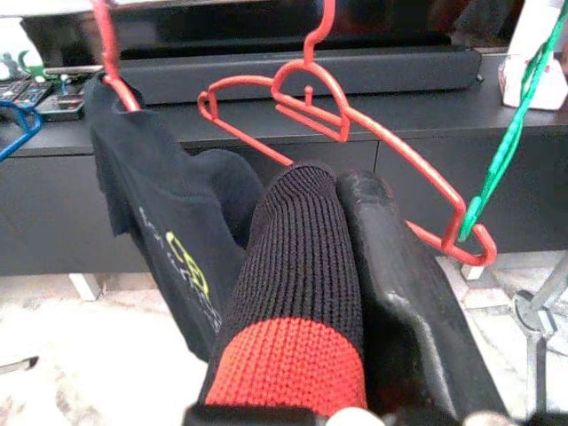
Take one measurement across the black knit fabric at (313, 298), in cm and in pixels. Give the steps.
Real size: about 2.2 cm
Edge pixels: (240, 276), (360, 312)
Size in pixels = sqrt((360 - 240)^2 + (312 - 276)^2) = 125 px
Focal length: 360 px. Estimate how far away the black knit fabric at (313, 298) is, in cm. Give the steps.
Distance = focal length * real size / size in pixels = 360 * 2.2 / 125 = 6.3 cm
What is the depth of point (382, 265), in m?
0.062
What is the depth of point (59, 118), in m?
0.771
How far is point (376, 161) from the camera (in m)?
0.686
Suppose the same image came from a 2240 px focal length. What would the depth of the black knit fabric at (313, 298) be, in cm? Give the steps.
Distance = focal length * real size / size in pixels = 2240 * 2.2 / 125 = 39.4 cm
